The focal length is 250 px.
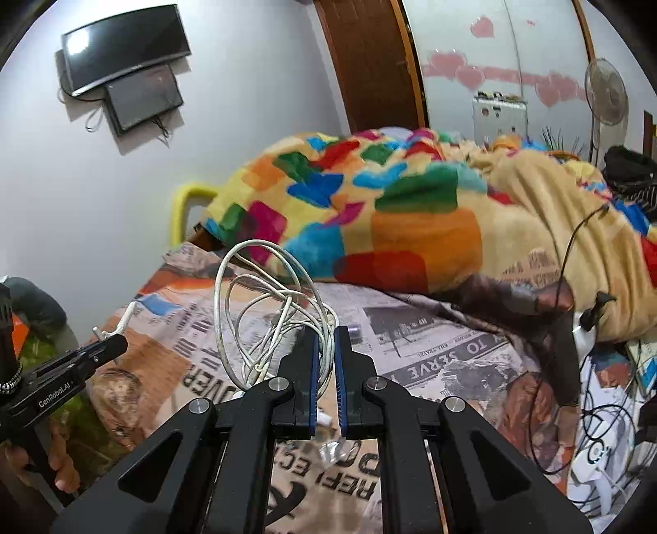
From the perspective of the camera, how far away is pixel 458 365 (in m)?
0.258

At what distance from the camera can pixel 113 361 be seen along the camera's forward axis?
1.180 ft

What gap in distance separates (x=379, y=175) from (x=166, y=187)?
108.4 centimetres

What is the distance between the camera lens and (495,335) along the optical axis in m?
0.269

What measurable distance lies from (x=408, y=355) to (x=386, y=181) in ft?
1.427

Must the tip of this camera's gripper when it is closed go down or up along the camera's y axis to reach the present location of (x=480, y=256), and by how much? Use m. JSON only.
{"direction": "up", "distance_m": 0.060}

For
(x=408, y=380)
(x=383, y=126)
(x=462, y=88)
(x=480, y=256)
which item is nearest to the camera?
(x=408, y=380)

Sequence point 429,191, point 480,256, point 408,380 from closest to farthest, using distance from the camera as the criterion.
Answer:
point 408,380 < point 480,256 < point 429,191

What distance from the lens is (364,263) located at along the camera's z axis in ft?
1.408

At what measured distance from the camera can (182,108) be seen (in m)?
1.024

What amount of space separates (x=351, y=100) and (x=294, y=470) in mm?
2907

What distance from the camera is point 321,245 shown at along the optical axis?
0.471 metres

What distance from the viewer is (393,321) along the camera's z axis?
0.334 metres

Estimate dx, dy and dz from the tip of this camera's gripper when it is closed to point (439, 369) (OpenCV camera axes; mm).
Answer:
(142, 81, 134)

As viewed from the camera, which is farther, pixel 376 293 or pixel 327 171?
pixel 327 171

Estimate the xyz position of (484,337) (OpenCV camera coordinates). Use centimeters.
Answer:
(21.5, 8.5, 27.4)

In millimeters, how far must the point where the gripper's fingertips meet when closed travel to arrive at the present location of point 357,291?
297

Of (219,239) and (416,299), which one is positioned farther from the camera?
(219,239)

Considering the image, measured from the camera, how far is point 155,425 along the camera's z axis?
0.950 feet

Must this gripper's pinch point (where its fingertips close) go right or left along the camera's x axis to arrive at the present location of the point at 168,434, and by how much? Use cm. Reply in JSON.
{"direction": "left", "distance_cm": 4.3}

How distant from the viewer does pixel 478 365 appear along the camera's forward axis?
0.248 metres

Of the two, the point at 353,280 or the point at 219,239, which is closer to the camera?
the point at 353,280

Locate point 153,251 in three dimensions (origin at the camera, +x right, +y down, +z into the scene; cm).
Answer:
(-85.7, -10.3, 109.6)

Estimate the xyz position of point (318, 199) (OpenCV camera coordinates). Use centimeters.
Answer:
(-0.6, -18.4, 62.9)

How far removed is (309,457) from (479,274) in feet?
1.094

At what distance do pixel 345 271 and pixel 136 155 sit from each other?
1.181 metres

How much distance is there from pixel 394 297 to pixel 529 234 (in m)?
0.261
